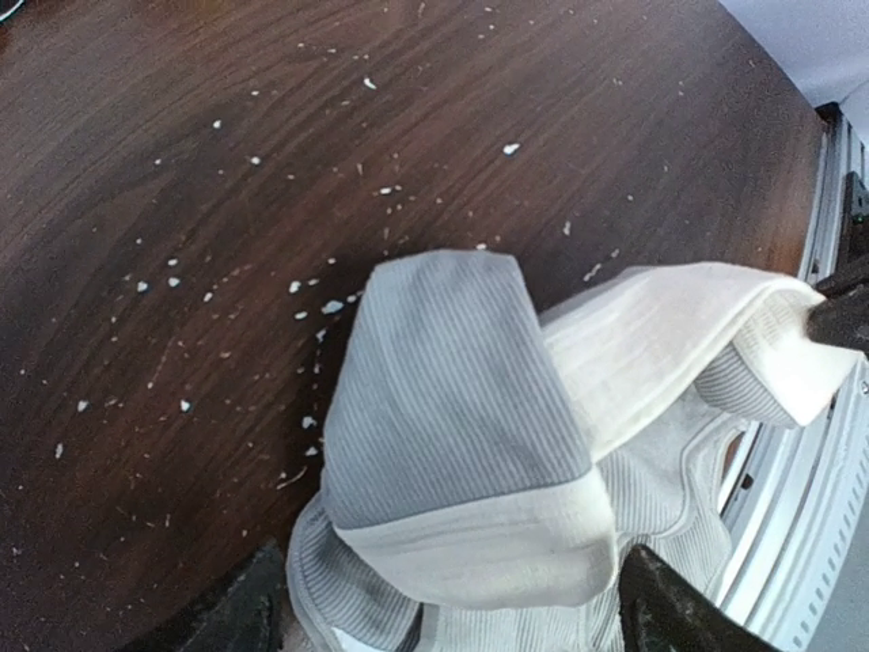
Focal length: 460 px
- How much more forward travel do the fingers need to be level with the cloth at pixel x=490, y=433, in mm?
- 21 millimeters.
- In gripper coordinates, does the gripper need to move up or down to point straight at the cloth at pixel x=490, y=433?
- Up.
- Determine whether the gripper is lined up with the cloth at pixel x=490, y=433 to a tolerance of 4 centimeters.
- Yes.
